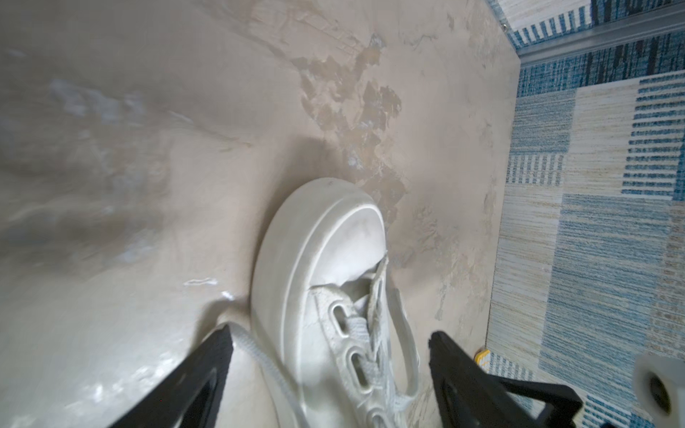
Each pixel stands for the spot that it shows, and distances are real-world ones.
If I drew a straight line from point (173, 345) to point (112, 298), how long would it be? about 4.0 centimetres
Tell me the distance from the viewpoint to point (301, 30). about 16.0 centimetres
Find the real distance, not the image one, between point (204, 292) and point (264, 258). about 3.8 centimetres
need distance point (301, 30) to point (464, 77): about 28.8 centimetres
